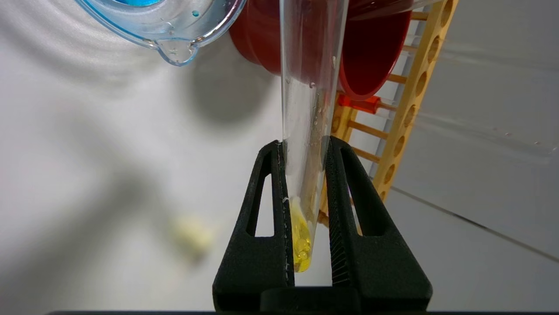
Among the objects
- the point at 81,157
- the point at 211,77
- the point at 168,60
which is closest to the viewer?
the point at 168,60

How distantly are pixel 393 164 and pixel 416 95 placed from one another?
0.07 metres

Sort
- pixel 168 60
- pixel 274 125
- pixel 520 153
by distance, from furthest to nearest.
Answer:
pixel 520 153 → pixel 274 125 → pixel 168 60

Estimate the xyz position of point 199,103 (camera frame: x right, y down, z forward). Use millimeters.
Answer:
(-55, -39, 190)

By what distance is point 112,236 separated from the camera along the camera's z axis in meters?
0.17

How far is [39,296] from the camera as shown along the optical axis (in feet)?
0.51

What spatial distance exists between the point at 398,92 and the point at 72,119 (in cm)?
44.0

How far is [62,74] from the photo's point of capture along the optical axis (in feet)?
0.42

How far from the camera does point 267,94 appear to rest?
236mm

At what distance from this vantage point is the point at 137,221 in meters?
0.18

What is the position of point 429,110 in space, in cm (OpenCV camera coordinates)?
(22.8, -7.7, 43.5)

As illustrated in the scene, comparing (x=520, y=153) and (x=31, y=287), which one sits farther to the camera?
(x=520, y=153)

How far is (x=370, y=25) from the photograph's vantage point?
0.18 m

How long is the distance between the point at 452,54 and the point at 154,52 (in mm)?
416

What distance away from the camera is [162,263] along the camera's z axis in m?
0.21

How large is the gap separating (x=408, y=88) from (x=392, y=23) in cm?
8.2

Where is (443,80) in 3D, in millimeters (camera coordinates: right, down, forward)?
(240, -119, 418)

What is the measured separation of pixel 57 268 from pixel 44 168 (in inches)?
2.38

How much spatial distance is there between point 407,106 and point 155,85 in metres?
0.20

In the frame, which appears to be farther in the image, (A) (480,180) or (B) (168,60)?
(A) (480,180)

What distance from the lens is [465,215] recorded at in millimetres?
421

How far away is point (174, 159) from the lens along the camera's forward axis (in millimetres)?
191
